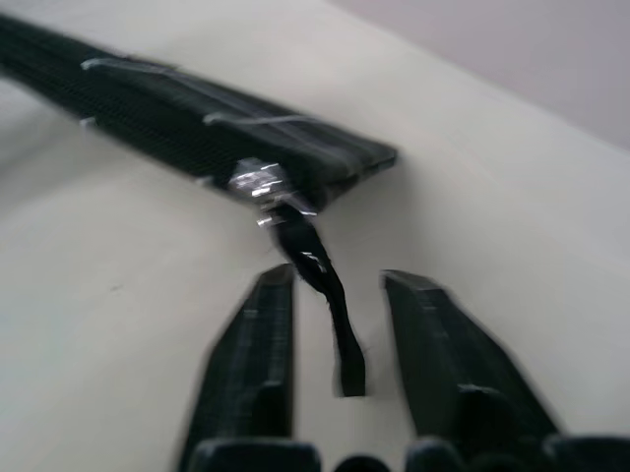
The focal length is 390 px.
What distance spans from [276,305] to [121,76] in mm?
97

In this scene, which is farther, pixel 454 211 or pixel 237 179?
pixel 454 211

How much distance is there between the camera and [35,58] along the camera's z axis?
0.448 ft

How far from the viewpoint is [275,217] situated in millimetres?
93

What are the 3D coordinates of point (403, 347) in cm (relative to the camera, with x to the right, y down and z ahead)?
(2.0, 2.5, 8.5)

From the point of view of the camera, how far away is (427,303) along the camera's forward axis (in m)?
0.08

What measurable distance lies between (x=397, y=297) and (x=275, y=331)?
34 mm

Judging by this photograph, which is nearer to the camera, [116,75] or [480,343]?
[480,343]

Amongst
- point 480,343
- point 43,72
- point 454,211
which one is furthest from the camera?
point 454,211

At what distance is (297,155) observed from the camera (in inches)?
4.10

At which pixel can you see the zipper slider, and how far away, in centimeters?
[258, 186], 9.6 centimeters

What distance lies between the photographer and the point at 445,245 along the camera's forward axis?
167mm

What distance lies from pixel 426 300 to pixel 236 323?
1.48 inches

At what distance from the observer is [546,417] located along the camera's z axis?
0.06 meters

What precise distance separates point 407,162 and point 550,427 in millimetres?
153

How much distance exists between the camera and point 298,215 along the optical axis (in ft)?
0.31

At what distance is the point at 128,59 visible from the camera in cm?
13.6

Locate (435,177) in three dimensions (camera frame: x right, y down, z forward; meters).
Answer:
(0.062, -0.029, 0.191)
